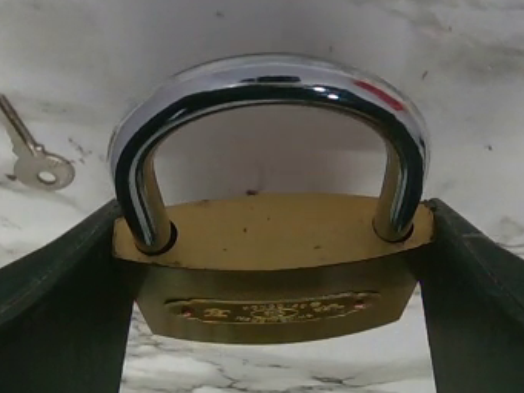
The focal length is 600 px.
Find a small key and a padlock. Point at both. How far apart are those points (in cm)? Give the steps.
Small key: pixel (43, 171), depth ≈ 16.4 cm
Padlock: pixel (265, 267), depth ≈ 11.8 cm
Gap across the image ≈ 6.6 cm
Depth gap = 16.4 - 11.8 = 4.6 cm
Distance = sqrt(gap across the image^2 + depth gap^2) = sqrt(6.6^2 + 4.6^2) = 8.0 cm
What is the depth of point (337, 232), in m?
0.125
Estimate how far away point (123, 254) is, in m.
0.120
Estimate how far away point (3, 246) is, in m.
0.187
